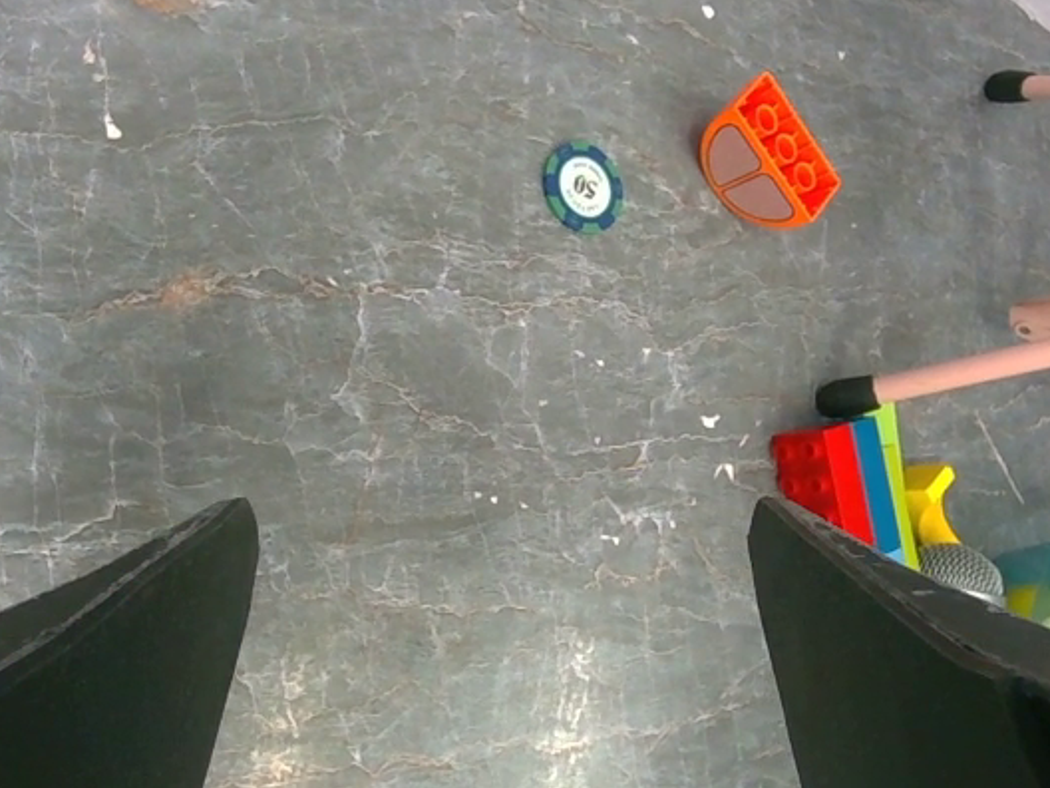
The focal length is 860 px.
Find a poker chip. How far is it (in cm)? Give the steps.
Position in the image: (577, 180)
Edges: (583, 142), (583, 231)
Apparent size = 231 − 142 = 89 px
Actual size ≈ 3.9 cm
Distance = focal length × actual size / apparent size = 860 × 3.9 / 89 = 37.7 cm
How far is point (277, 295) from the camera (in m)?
0.300
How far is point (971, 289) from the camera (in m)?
0.511
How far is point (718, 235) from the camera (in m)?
0.410
